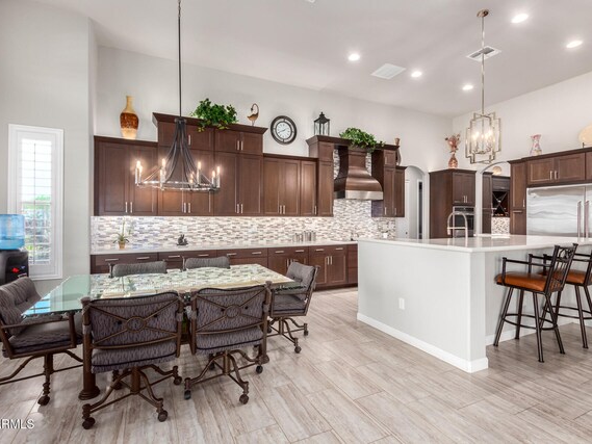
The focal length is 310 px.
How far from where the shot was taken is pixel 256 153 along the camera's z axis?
218 inches

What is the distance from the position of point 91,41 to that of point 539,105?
784 cm

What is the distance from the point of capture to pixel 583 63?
519cm

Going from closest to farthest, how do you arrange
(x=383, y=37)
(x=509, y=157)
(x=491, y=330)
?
1. (x=491, y=330)
2. (x=383, y=37)
3. (x=509, y=157)

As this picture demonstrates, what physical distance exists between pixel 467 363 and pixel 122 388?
2926 mm

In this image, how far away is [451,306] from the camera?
9.78 ft

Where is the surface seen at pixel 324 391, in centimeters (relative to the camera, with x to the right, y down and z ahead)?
(22, 134, 248)

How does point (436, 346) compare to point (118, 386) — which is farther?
point (436, 346)

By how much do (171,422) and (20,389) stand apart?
4.59ft

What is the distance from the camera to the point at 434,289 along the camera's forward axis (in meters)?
3.16

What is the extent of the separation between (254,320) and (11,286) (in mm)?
1818

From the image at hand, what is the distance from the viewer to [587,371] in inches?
110

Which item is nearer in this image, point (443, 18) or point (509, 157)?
point (443, 18)

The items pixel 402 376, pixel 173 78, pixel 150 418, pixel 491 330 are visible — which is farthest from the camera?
pixel 173 78

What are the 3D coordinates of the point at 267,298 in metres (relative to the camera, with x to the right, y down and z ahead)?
(-0.21, 0.58, 2.39)

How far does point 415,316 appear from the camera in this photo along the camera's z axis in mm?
3375

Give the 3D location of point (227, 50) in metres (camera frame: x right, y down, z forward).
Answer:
(-1.06, -2.64, 4.84)

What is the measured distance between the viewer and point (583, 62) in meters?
5.16

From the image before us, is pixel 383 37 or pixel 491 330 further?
pixel 383 37

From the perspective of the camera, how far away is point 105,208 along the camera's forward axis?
15.1 ft

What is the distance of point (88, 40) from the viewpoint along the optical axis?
161 inches

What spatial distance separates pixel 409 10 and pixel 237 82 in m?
3.08

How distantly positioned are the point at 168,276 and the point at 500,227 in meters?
8.30
